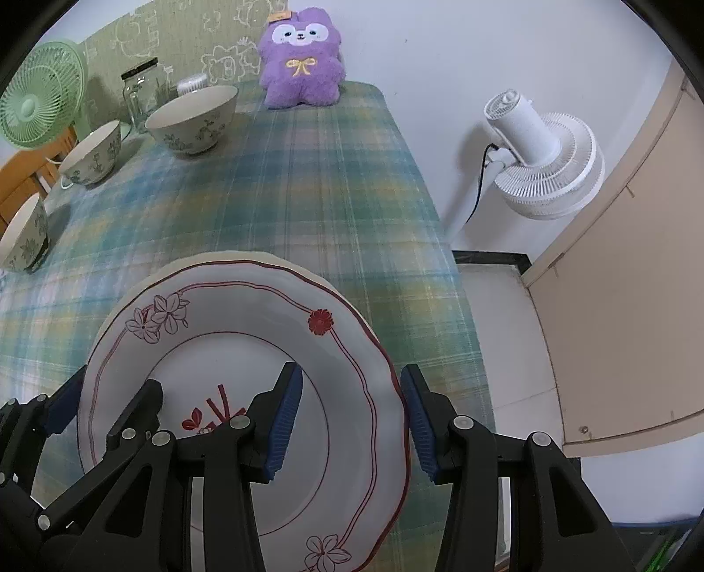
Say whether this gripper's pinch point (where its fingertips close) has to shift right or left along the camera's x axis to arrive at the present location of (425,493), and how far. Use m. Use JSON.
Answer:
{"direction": "right", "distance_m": 0.049}

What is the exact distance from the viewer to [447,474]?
64 mm

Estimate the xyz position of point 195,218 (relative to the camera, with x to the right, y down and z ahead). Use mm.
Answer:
(-153, -82, 229)

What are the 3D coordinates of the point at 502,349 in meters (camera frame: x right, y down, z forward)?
(0.640, 0.199, 1.003)

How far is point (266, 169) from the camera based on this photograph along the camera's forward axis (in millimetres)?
267

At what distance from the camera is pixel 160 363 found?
0.429 ft

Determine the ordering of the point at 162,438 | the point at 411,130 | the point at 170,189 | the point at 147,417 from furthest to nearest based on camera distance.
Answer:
the point at 411,130, the point at 170,189, the point at 147,417, the point at 162,438

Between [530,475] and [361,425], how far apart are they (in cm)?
7.3

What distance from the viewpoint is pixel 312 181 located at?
10.27 inches

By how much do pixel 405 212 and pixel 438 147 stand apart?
0.507 metres

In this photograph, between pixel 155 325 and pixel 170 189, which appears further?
pixel 170 189

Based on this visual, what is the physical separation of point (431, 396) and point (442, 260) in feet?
0.533

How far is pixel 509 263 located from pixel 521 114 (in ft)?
3.227

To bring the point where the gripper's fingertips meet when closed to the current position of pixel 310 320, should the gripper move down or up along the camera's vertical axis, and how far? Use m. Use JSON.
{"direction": "up", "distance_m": 0.027}

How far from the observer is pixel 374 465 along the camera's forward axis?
97mm

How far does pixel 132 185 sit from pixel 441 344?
41.3 cm

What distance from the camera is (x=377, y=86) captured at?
0.444 metres

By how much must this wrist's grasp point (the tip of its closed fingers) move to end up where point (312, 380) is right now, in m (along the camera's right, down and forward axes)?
(-0.020, 0.003, 0.004)

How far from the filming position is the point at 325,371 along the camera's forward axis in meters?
0.126

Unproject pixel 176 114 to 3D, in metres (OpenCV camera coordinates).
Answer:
(-0.241, -0.259, 0.250)

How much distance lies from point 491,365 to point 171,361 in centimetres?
109.9

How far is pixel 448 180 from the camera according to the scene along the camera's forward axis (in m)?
0.713

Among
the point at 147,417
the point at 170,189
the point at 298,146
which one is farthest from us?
the point at 298,146

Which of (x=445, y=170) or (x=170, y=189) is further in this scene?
(x=445, y=170)

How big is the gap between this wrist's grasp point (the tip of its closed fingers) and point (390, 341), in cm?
6.9

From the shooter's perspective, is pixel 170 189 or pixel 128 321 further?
pixel 170 189

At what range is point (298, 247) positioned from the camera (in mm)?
221
